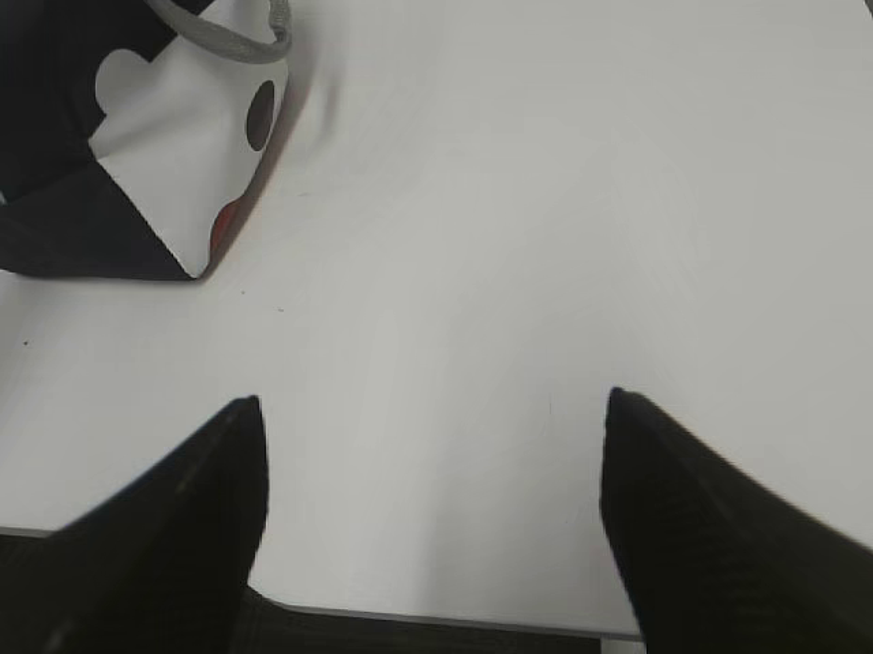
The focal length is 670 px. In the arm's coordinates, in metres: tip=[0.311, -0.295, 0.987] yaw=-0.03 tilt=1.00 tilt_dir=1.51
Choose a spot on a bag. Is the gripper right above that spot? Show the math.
Bag: pixel (141, 108)
Where the gripper would land: (409, 625)
Error right in the image ≈ -0.157 m
Error up in the image ≈ 0.267 m
Image right, in the arm's axes = (cos(yaw), sin(yaw)) = (cos(-0.03), sin(-0.03)) = (1.000, -0.030)
Image up, in the arm's axes = (-sin(yaw), cos(yaw)) = (0.030, 1.000)
Move = error right × image right + error up × image up = -0.157 × (1.000, -0.030) + 0.267 × (0.030, 1.000) = (-0.149, 0.272) m
Goal = tip + move = (0.311, -0.295) + (-0.149, 0.272) = (0.162, -0.023) m
Distance to move = √((-0.149)² + 0.272²) = 0.310 m
Lined up (within 0.02 m)? 0.310 ≥ 0.02, so no
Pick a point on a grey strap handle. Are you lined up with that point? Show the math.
Grey strap handle: pixel (223, 41)
Where the gripper would land: (409, 625)
Error right in the image ≈ -0.108 m
Error up in the image ≈ 0.293 m
Image right, in the arm's axes = (cos(yaw), sin(yaw)) = (cos(-0.03), sin(-0.03)) = (1.000, -0.030)
Image up, in the arm's axes = (-sin(yaw), cos(yaw)) = (0.030, 1.000)
Move = error right × image right + error up × image up = -0.108 × (1.000, -0.030) + 0.293 × (0.030, 1.000) = (-0.099, 0.296) m
Goal = tip + move = (0.311, -0.295) + (-0.099, 0.296) = (0.212, 0.001) m
Distance to move = √((-0.099)² + 0.296²) = 0.312 m
Lined up (within 0.02 m)? 0.312 ≥ 0.02, so no
